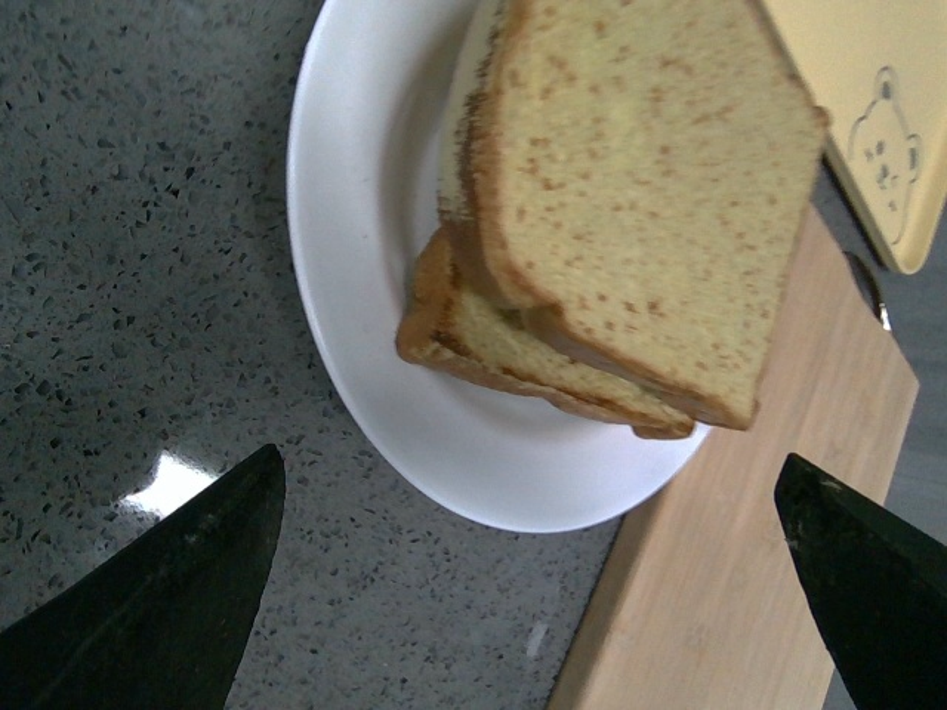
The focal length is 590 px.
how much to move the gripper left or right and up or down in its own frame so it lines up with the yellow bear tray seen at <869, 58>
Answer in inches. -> right: 9.1 and up: 2.0
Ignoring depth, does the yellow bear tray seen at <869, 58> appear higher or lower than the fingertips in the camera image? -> higher
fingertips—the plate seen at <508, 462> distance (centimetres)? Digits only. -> 7.9
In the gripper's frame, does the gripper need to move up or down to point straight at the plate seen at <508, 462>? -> down
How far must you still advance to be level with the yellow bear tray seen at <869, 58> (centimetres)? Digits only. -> 32.3
